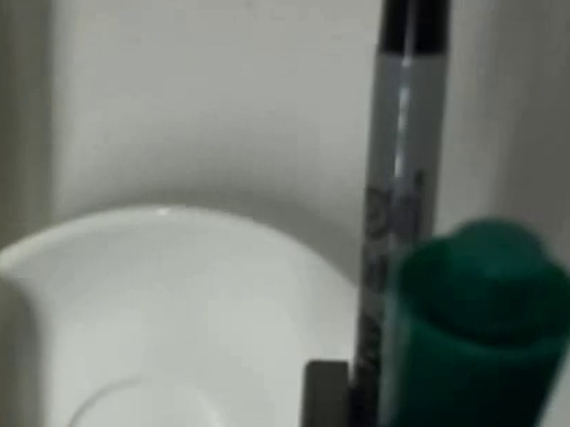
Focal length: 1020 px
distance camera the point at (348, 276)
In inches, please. Approx. 9.3 in
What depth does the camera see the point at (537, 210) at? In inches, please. Approx. 9.9 in
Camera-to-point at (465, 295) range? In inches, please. Approx. 3.7 in
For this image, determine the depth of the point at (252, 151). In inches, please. Approx. 8.9 in
